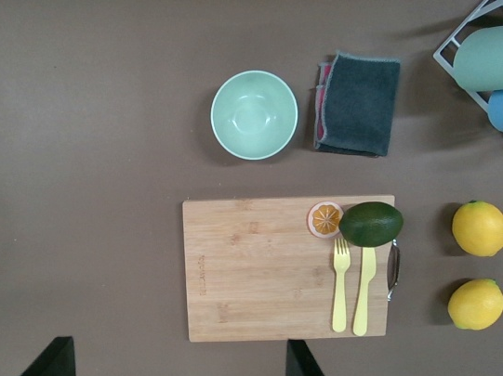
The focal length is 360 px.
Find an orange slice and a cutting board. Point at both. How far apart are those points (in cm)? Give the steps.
Orange slice: at (324, 217), depth ≈ 55.7 cm
Cutting board: at (259, 275), depth ≈ 58.1 cm
Gap across the image ≈ 13.4 cm
Depth gap = 58.1 − 55.7 = 2.4 cm
Total distance = √(gap across the image² + depth gap²) = √(13.4² + 2.4²) = 13.6 cm
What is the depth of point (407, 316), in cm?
60.3
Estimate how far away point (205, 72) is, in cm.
54.1
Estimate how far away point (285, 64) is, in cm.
53.7
